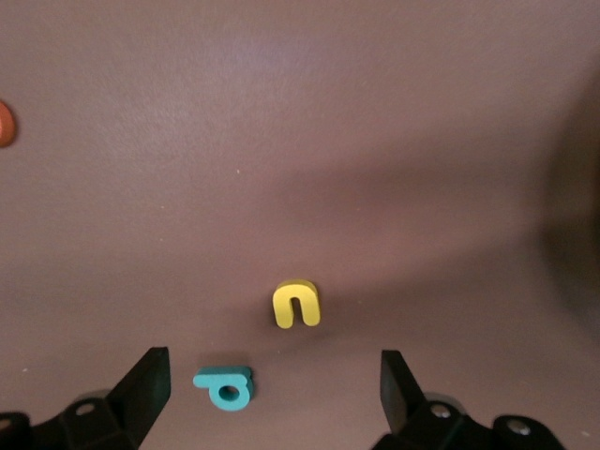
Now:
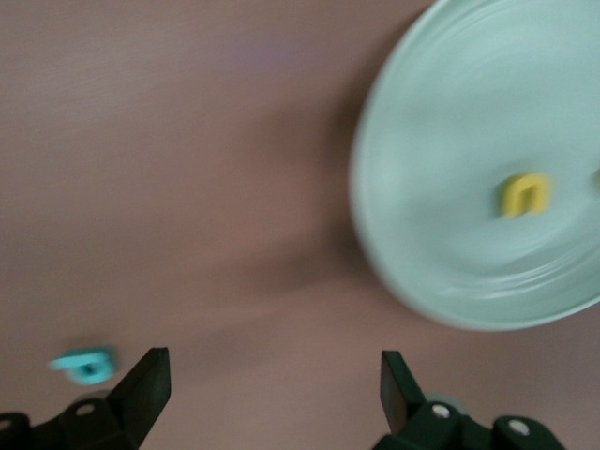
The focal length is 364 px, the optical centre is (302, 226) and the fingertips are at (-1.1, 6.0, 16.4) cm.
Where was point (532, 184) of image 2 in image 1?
out of view
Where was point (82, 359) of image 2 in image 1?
[220, 379]
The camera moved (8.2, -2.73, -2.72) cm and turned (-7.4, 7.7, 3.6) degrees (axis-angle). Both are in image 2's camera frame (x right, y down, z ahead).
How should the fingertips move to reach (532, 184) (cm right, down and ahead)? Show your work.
Match in image 1: out of view, so can't triangulate
Depth by eye ≈ 20.3 cm
Right of the camera ≈ 13.0 cm
Down from the camera ≈ -2.4 cm
From the fingertips = (right, down, depth) − fingertips = (13.0, -2.4, 20.3) − (-1.1, 6.0, 16.4) = (14.1, -8.4, 3.9) cm
Would the fingertips close on that exact spot? no
